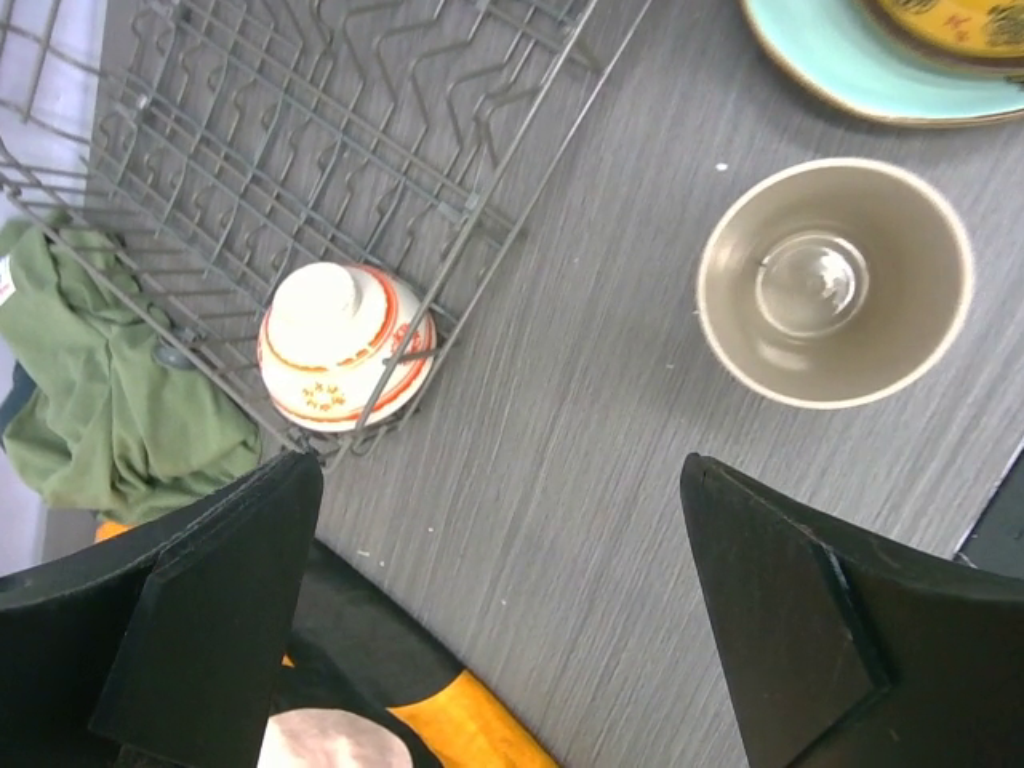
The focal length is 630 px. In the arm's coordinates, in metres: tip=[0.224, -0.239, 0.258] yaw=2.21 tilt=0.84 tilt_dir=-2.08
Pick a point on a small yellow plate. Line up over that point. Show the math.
Small yellow plate: at (968, 32)
Going straight down, the gripper lands at: (675, 370)
Offset right in the image ≈ 0.125 m
Offset up in the image ≈ 0.155 m
Image right, in the arm's axes = (cos(yaw), sin(yaw)) = (cos(2.21), sin(2.21)) = (-0.597, 0.803)
Image up, in the arm's axes = (-sin(yaw), cos(yaw)) = (-0.803, -0.597)
Move = offset right × image right + offset up × image up = 0.125 × (-0.597, 0.803) + 0.155 × (-0.803, -0.597) = (-0.199, 0.008) m
New position = tip + move = (0.224, -0.239) + (-0.199, 0.008) = (0.025, -0.231) m
Distance to move = √((-0.199)² + 0.008²) = 0.199 m
Lined up before moving (within 0.02 m)? 0.199 ≥ 0.02, so no
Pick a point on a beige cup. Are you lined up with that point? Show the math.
Beige cup: at (837, 276)
Going straight down, the gripper lands at: (675, 370)
Offset right in the image ≈ 0.083 m
Offset up in the image ≈ 0.054 m
Image right, in the arm's axes = (cos(yaw), sin(yaw)) = (cos(2.21), sin(2.21)) = (-0.597, 0.803)
Image up, in the arm's axes = (-sin(yaw), cos(yaw)) = (-0.803, -0.597)
Move = offset right × image right + offset up × image up = 0.083 × (-0.597, 0.803) + 0.054 × (-0.803, -0.597) = (-0.093, 0.034) m
New position = tip + move = (0.224, -0.239) + (-0.093, 0.034) = (0.131, -0.205) m
Distance to move = √((-0.093)² + 0.034²) = 0.099 m
Lined up (within 0.02 m)? 0.099 ≥ 0.02, so no
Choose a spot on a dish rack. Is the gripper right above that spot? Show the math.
Dish rack: at (268, 136)
Going straight down, the gripper lands at: (675, 370)
Offset right in the image ≈ -0.291 m
Offset up in the image ≈ 0.160 m
Image right, in the arm's axes = (cos(yaw), sin(yaw)) = (cos(2.21), sin(2.21)) = (-0.597, 0.803)
Image up, in the arm's axes = (-sin(yaw), cos(yaw)) = (-0.803, -0.597)
Move = offset right × image right + offset up × image up = -0.291 × (-0.597, 0.803) + 0.160 × (-0.803, -0.597) = (0.045, -0.329) m
New position = tip + move = (0.224, -0.239) + (0.045, -0.329) = (0.269, -0.568) m
Distance to move = √(0.045² + (-0.329)²) = 0.332 m
Lined up (within 0.02 m)? 0.332 ≥ 0.02, so no
